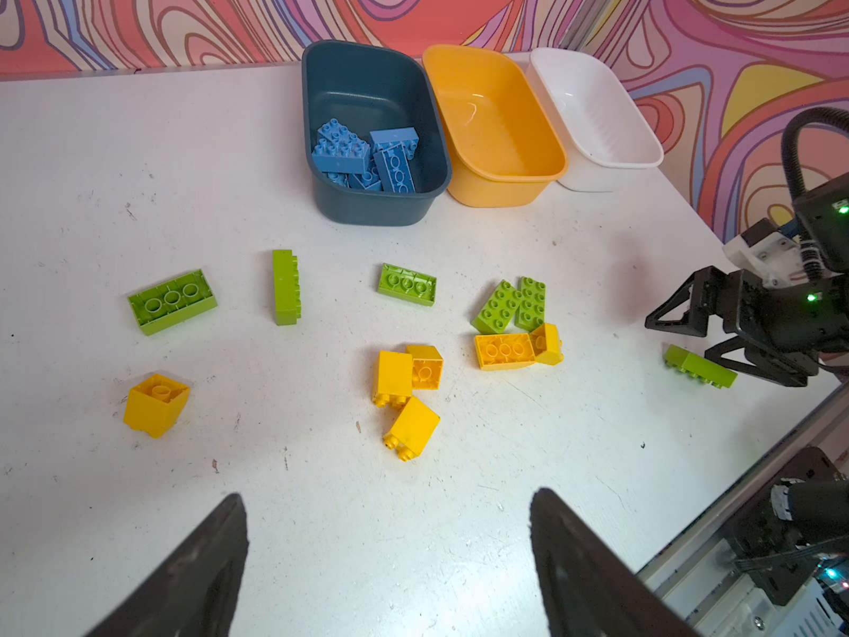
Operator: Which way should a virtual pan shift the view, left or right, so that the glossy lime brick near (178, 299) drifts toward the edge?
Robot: Right
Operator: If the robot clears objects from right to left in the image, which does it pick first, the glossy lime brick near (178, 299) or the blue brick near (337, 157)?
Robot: The blue brick
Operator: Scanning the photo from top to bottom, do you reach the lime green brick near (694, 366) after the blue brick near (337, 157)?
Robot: Yes
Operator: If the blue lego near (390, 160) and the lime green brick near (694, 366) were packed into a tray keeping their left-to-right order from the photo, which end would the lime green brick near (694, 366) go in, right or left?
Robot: Right
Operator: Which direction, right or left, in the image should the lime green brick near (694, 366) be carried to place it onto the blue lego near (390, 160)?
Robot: Left
